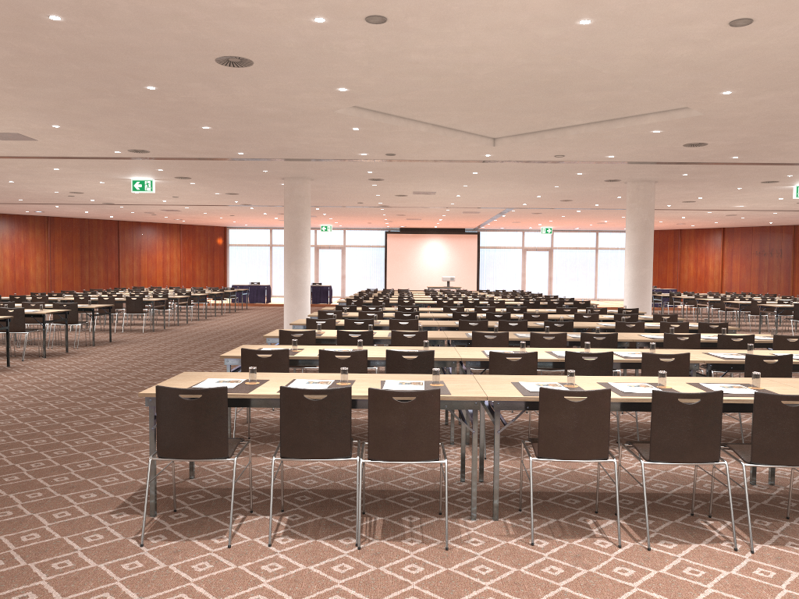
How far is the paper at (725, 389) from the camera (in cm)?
486.9
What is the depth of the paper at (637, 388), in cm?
486.8
